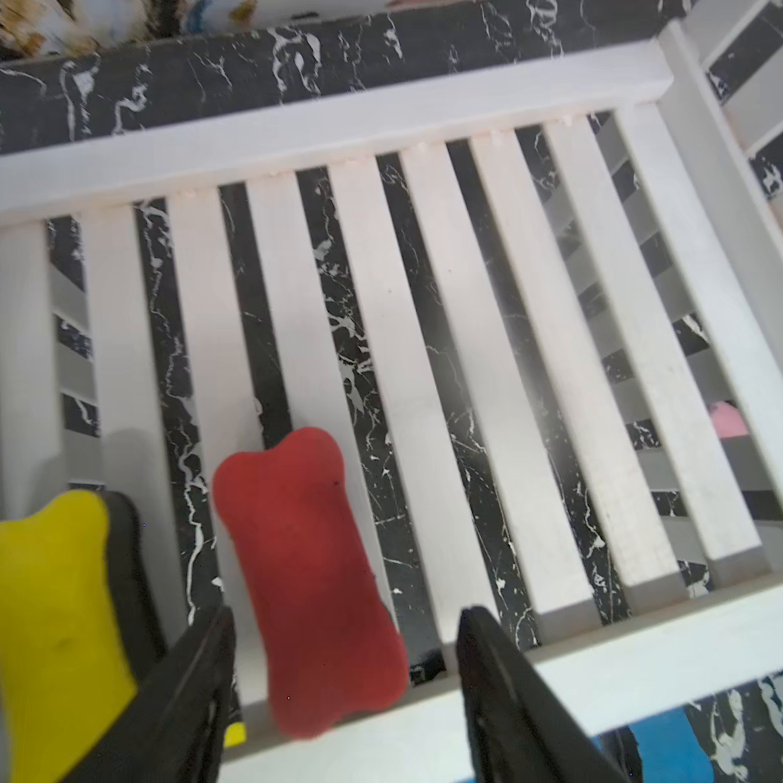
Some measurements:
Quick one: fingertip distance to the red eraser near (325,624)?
0.8 inches.
